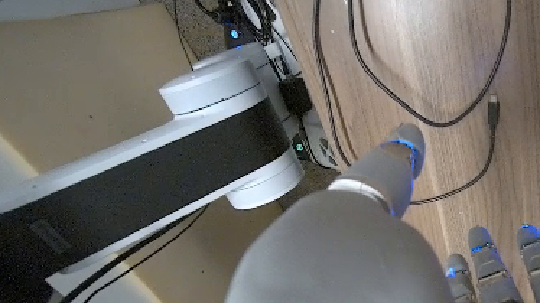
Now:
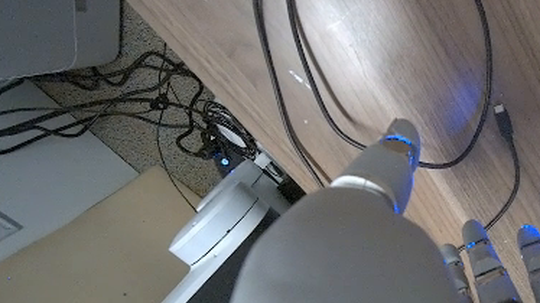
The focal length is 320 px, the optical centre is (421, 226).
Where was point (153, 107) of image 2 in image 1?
out of view
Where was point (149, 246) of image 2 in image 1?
[133, 80]
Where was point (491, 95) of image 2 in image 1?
[491, 84]
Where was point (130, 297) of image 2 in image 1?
[96, 123]
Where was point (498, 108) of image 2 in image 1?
[493, 98]
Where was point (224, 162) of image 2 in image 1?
[234, 34]
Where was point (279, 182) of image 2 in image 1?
[281, 79]
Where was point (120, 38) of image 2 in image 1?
out of view
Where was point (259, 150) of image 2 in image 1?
[273, 39]
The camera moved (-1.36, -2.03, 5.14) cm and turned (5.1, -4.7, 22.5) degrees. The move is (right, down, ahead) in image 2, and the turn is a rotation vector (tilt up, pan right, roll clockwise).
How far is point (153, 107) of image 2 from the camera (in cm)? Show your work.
In image 1: out of view, so can't triangulate
Depth ≈ 105.0 cm
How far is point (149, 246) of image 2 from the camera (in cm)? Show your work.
In image 1: (133, 80)
Lens distortion: small, but non-square pixels can throw off triangulation
Depth ≈ 101.7 cm
